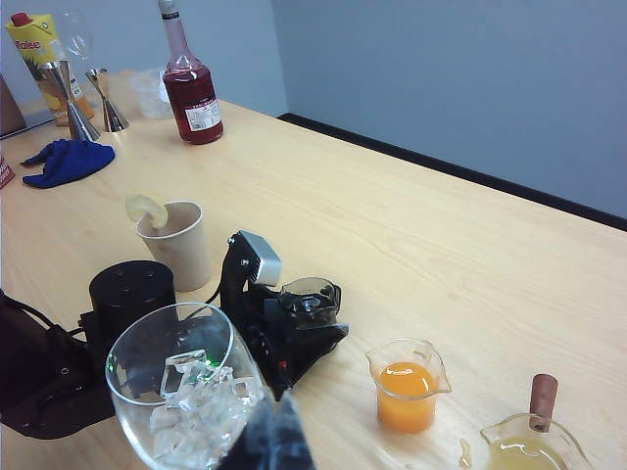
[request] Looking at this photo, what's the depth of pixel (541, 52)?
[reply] 158.5 cm
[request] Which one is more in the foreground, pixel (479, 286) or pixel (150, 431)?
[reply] Pixel (150, 431)
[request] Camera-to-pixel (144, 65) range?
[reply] 213.5 cm
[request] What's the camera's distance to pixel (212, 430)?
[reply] 23.9 cm
